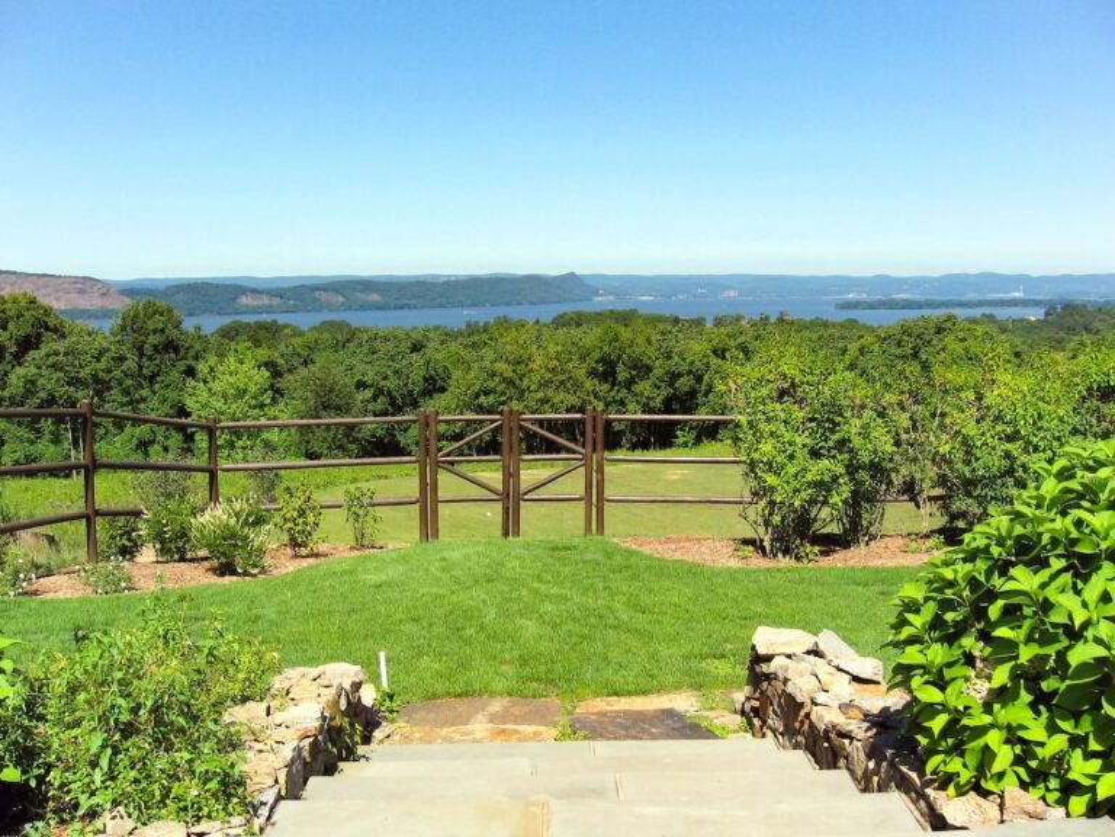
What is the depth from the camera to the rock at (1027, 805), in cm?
274.2
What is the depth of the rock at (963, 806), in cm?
281.8
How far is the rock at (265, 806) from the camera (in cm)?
308.0
